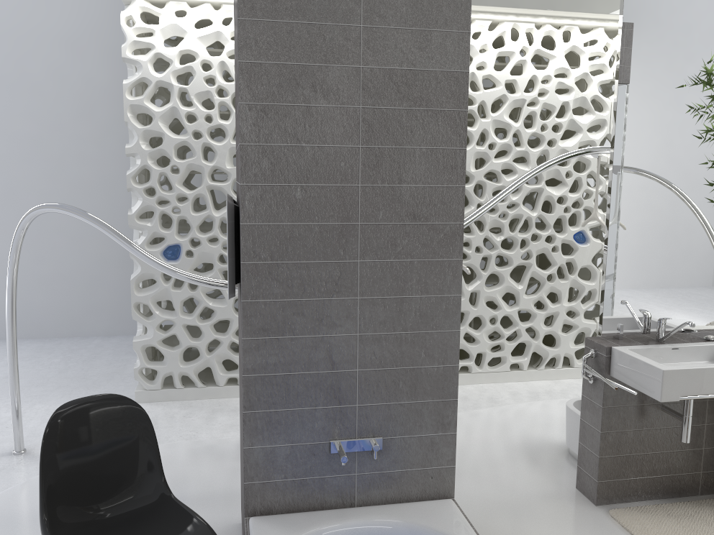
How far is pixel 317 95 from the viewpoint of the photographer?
84.6 inches

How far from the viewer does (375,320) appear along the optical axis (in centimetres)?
230

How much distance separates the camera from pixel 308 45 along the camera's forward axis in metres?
2.12

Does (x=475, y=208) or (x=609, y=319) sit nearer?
(x=609, y=319)

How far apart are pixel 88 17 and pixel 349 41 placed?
5659mm

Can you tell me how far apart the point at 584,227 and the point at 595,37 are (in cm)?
163

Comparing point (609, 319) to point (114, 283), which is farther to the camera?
point (114, 283)

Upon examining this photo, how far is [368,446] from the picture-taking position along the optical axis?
2.36 metres

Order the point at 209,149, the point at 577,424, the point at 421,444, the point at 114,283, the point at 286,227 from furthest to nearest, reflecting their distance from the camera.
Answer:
the point at 114,283 → the point at 209,149 → the point at 577,424 → the point at 421,444 → the point at 286,227

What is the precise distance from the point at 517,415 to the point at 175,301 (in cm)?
275

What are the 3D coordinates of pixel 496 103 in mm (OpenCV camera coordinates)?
(1427, -1678, 6537)

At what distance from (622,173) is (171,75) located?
3.33m

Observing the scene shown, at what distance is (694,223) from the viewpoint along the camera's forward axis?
3.33 m

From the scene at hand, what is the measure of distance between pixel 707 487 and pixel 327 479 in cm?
230

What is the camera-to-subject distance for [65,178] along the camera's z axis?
6.88 metres

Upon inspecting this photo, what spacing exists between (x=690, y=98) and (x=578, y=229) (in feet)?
8.28

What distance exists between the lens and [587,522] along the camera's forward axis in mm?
3155

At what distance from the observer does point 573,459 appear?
386cm

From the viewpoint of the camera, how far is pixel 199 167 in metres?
4.97

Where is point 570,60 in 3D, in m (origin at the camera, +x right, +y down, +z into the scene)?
(2.01, -1.95, 6.01)

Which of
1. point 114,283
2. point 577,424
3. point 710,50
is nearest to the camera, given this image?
point 710,50

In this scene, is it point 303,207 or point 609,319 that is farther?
point 609,319

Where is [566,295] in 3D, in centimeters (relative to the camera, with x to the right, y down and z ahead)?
(189, 25, 576)
